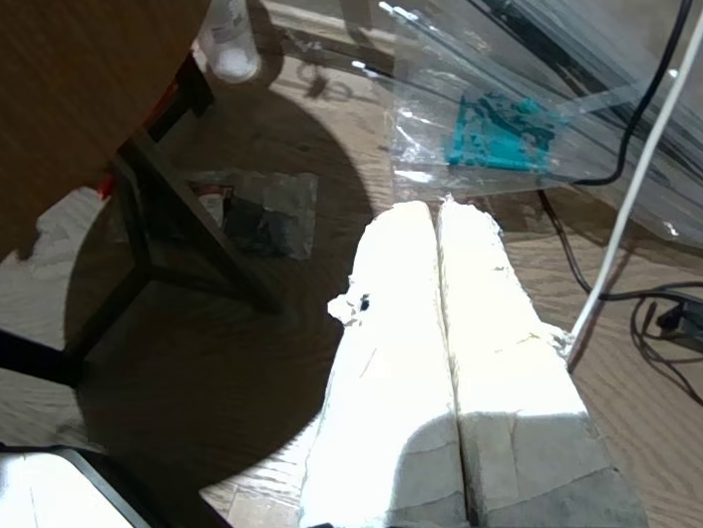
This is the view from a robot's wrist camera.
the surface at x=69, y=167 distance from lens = 10 inches
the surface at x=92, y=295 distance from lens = 29 inches
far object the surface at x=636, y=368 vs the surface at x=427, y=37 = The surface at x=636, y=368
